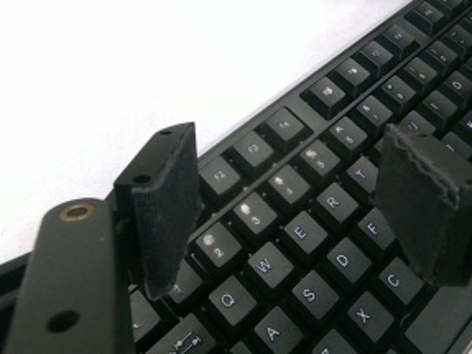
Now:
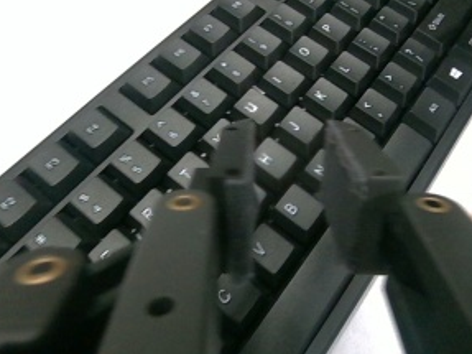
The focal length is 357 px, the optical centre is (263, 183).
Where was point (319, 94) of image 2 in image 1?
[471, 124]
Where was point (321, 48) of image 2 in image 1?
[471, 84]
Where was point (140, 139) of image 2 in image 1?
[319, 139]
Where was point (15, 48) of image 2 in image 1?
[197, 46]
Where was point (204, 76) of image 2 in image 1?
[370, 94]
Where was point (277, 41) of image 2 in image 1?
[433, 73]
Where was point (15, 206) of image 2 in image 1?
[224, 179]
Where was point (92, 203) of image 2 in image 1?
[286, 186]
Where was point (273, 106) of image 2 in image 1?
[432, 128]
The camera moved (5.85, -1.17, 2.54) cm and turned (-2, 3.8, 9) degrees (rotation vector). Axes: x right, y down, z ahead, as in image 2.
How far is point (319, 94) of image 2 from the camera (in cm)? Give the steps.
In image 1: (471, 124)
Lens distortion: small
Without the rotation = (471, 124) rotated by (2, -3.8, -9) degrees = (430, 84)
Shift in x = 430 − 319 = 111 px
Pixels from centre = 430 − 263 = 167 px
Depth = (focal length × move right − pixels from centre × move ahead) ÷ shift = (357 × 5.85 − 167 × 2.54) ÷ 111 = (2088.45 − 424.18) ÷ 111 = 1664.27 ÷ 111 = 15.0 cm
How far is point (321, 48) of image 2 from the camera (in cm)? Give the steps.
In image 1: (471, 84)
Lens distortion: small
Without the rotation = (471, 84) rotated by (2, -3.8, -9) degrees = (424, 45)
Shift in x = 424 − 321 = 103 px
Pixels from centre = 424 − 263 = 161 px
Depth = (focal length × move right − pixels from centre × move ahead) ÷ shift = (357 × 5.85 − 161 × 2.54) ÷ 103 = (2088.45 − 408.94) ÷ 103 = 1679.51 ÷ 103 = 16.3 cm
